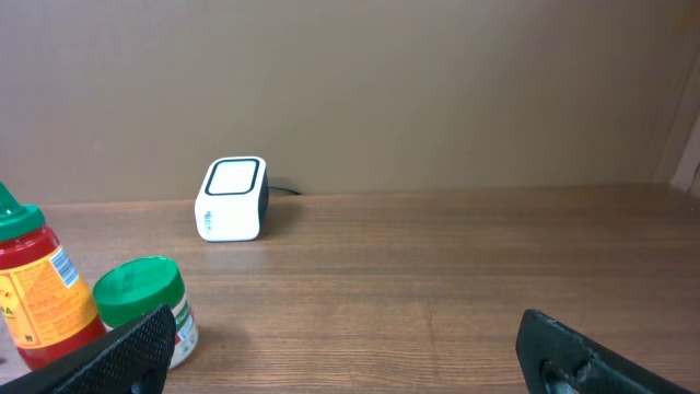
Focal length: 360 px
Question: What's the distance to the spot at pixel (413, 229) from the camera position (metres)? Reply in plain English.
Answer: In this image, the depth of the spot at pixel (413, 229) is roughly 0.518 m.

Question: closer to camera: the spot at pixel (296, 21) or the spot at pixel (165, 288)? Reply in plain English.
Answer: In the comparison between the spot at pixel (296, 21) and the spot at pixel (165, 288), the closer to the camera is the spot at pixel (165, 288).

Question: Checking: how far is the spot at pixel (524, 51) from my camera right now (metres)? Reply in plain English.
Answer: The spot at pixel (524, 51) is at a depth of 0.540 m.

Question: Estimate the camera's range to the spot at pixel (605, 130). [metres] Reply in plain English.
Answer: Measured from the camera, the spot at pixel (605, 130) is 0.591 m away.

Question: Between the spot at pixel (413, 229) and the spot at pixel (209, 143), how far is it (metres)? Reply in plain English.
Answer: As the crow flies, the spot at pixel (209, 143) to the spot at pixel (413, 229) is 0.376 m.

